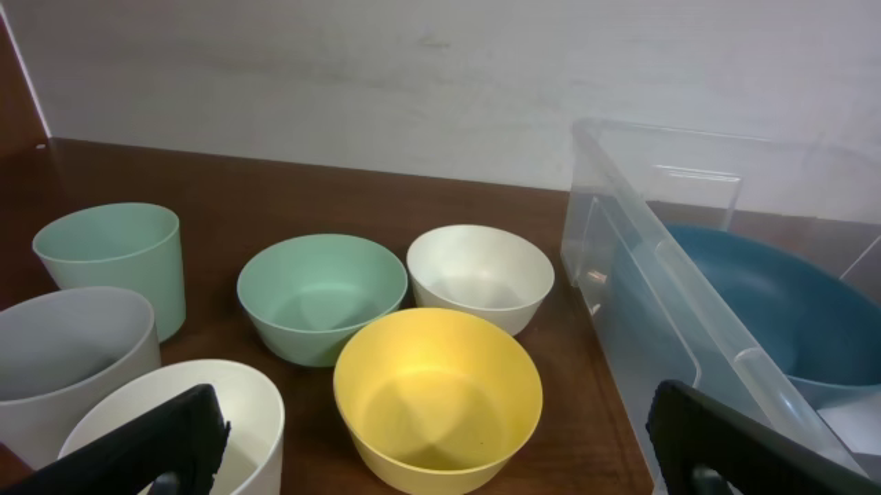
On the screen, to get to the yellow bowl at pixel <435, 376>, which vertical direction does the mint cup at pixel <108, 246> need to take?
down
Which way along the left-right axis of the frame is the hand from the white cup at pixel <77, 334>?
right
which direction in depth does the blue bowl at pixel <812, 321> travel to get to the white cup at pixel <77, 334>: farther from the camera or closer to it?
closer
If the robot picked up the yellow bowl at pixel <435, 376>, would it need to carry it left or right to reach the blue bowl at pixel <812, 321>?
right
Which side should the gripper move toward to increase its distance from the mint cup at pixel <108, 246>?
right
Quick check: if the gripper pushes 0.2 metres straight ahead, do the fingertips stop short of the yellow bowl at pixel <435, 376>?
no
